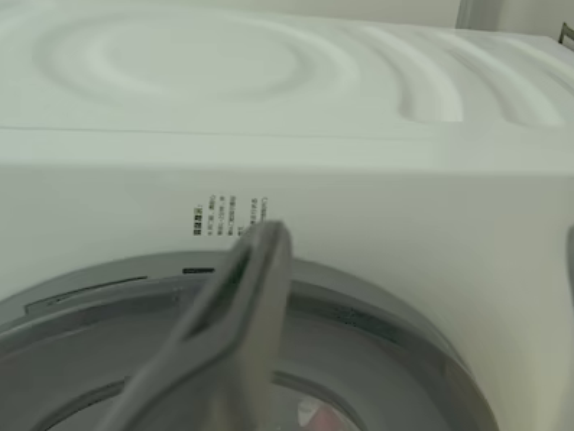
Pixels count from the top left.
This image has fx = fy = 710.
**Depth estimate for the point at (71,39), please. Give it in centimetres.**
roughly 65.3 centimetres

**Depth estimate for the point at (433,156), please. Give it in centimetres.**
roughly 47.0 centimetres

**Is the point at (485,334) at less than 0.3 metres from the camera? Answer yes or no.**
no

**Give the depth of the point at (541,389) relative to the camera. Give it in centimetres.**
roughly 53.1 centimetres

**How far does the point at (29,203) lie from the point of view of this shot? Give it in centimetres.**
roughly 45.5 centimetres

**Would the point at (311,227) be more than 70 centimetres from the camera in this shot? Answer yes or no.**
no

